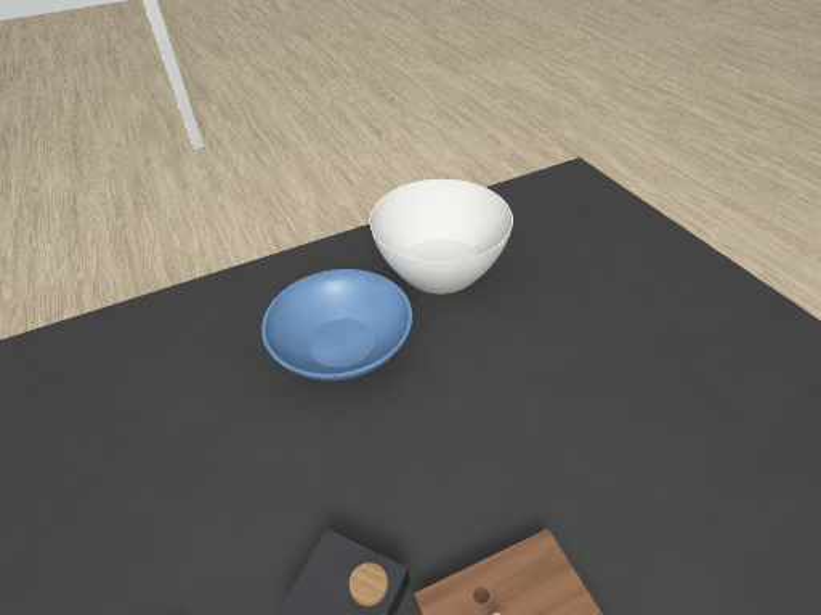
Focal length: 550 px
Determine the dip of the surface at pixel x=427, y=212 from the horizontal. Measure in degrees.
64
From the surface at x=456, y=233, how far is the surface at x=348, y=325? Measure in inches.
7.6
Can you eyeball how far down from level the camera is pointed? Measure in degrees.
44
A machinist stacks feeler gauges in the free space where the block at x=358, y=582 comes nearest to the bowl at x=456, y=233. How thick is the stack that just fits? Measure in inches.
10.6
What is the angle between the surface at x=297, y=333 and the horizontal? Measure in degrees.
34
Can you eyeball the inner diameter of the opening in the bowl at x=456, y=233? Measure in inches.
6.2
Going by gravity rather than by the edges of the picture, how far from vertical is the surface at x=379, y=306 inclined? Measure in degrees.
51
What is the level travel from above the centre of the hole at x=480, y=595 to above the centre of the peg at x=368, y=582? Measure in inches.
3.1
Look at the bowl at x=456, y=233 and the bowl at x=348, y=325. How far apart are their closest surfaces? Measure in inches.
0.6
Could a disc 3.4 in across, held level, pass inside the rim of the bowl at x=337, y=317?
yes
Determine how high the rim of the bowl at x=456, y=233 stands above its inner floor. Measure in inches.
2.7
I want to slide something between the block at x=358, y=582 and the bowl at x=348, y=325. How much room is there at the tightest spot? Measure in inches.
5.4
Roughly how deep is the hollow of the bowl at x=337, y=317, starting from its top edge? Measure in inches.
1.5
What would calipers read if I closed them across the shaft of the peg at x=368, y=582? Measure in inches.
1.0
